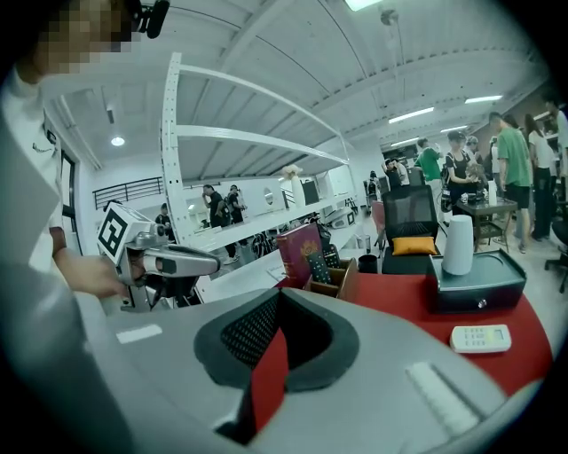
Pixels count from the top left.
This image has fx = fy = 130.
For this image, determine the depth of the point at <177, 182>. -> ~35.8 cm
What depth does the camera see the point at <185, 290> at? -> ~17.6 cm
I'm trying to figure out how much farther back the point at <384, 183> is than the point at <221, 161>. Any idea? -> ~305.8 cm
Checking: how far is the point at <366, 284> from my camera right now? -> ~37.1 cm
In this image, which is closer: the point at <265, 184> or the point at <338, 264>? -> the point at <338, 264>
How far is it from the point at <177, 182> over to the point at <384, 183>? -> ~531.0 cm
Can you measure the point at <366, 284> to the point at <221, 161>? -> ~97.1 cm
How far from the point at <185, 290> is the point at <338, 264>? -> ~36.5 cm
